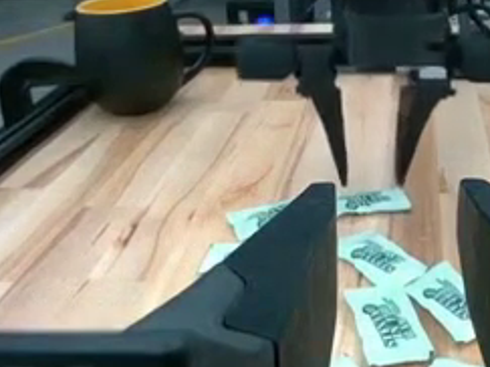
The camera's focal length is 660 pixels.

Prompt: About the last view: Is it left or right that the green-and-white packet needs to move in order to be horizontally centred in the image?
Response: Left.

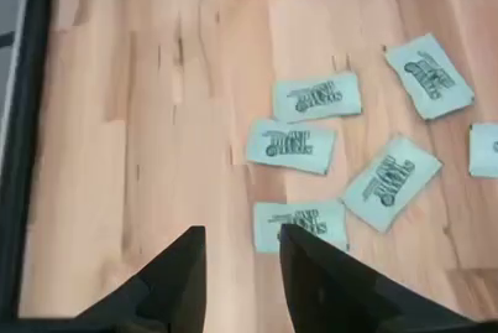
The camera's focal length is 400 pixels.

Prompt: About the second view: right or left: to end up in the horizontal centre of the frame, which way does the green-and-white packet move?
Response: Left.

